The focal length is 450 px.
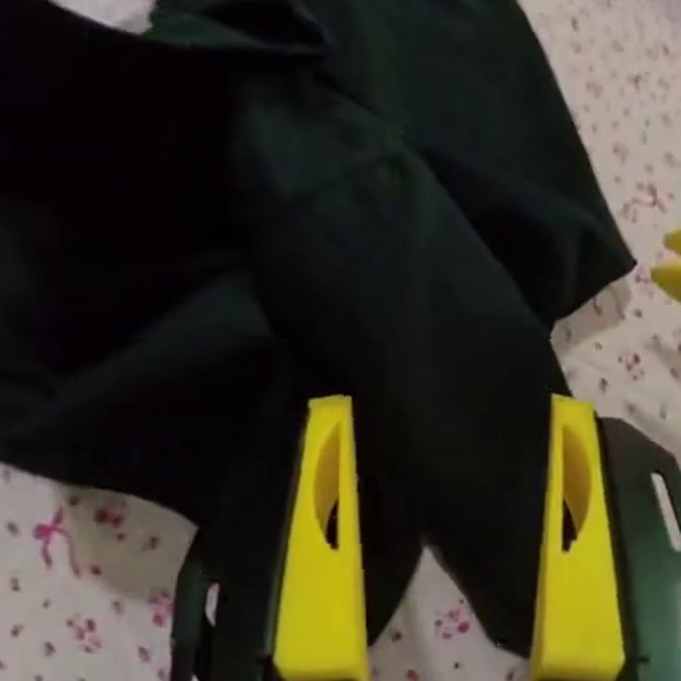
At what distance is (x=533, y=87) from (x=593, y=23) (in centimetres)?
11.6

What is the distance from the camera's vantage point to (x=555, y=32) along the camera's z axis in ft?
0.710

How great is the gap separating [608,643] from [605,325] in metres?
0.129

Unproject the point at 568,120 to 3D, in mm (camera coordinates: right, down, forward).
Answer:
(102, -109, 184)

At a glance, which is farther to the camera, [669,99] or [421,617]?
[669,99]

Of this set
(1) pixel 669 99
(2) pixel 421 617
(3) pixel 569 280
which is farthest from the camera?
(1) pixel 669 99

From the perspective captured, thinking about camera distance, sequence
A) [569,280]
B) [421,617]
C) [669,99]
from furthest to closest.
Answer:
[669,99], [569,280], [421,617]

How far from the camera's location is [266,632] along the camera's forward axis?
64 mm

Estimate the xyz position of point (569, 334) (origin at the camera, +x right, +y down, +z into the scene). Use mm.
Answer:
(82, -4, 148)

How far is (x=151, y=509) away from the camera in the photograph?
0.404ft

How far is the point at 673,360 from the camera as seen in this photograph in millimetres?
147

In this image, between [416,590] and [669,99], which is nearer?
[416,590]

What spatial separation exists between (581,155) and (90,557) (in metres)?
0.246

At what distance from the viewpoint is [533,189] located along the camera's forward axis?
0.164 meters

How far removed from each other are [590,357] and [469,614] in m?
0.100

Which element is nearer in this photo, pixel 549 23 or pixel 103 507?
pixel 103 507

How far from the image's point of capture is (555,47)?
21.1 centimetres

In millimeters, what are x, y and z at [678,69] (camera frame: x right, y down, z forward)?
(217, -202, 225)

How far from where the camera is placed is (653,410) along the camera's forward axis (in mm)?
139

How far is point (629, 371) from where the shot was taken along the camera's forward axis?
14.4 centimetres

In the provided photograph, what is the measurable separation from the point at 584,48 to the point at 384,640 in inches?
12.28

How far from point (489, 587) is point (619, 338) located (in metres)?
0.105

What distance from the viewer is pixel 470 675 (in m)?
0.108
